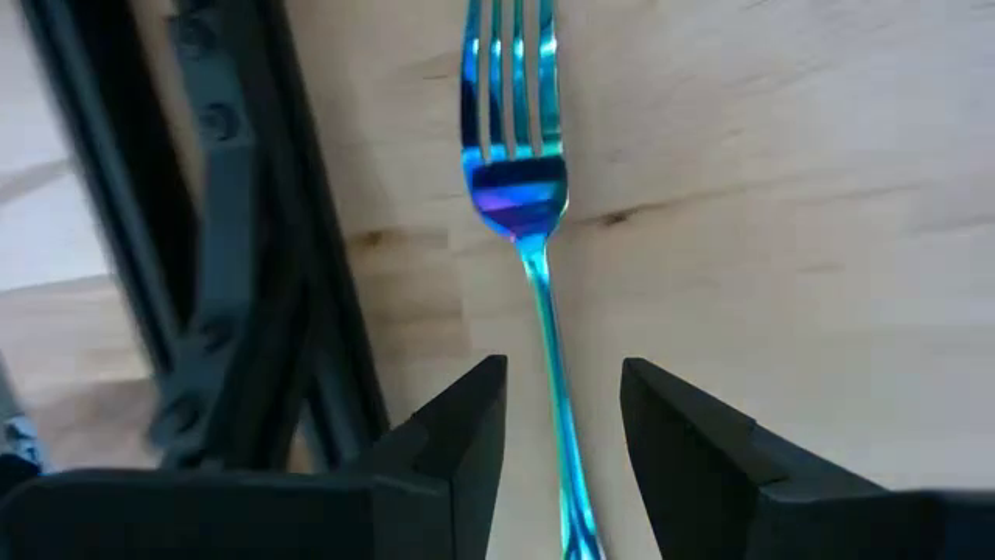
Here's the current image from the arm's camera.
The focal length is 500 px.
(1) How far must I push the gripper forward so the fingertips line up with the iridescent blue fork at pixel <521, 187> in centimetres? Round it. Tell me briefly.
Solution: Approximately 4 cm.
(2) Which way and how far, horizontally and vertically, to line the fingers up with the iridescent blue fork at pixel <521, 187> in centimetres? Round it. Tell me briefly.
Solution: 1 cm left and 3 cm up, roughly.
